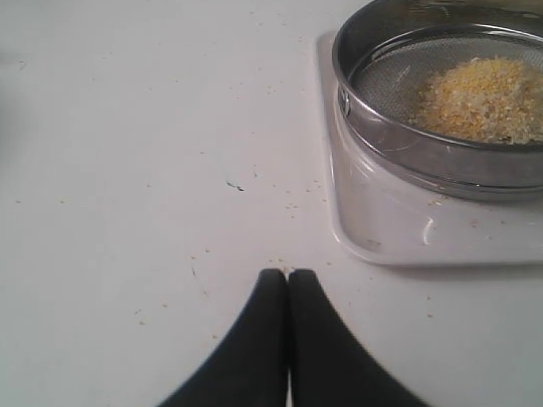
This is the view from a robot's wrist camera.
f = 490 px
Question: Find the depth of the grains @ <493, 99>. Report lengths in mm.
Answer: Close to 331 mm.

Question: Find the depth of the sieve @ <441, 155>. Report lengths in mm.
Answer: Close to 280 mm.

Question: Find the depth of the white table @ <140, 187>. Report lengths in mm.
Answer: Close to 330 mm.

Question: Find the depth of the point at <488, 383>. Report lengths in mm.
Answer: Close to 233 mm.

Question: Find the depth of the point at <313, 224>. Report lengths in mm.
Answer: Close to 302 mm.

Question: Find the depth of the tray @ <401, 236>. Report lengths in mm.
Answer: Close to 290 mm.

